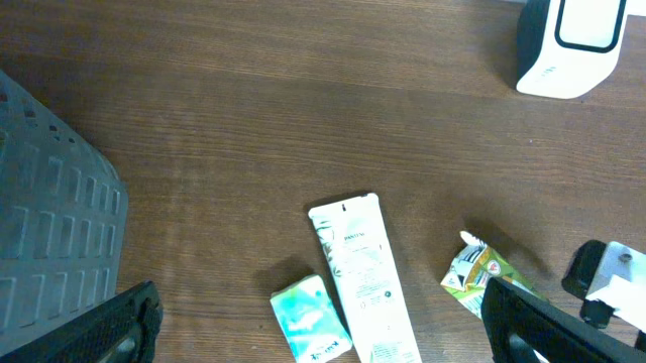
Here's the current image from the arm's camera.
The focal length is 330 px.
Would moving the green tea packet @ (478, 263) leftward in the camera view bring it horizontally closer to the small teal packet @ (315, 332)?
yes
To approach the grey basket @ (64, 197), should a gripper at the image's centre head right or left in the picture?
left
Suppose the green tea packet @ (478, 263) is pushed on its right side, camera view. Does it slide toward the white tube?
yes
Rotate this image 180 degrees: would the small teal packet @ (315, 332) then appear lower than the green tea packet @ (478, 263)?
no
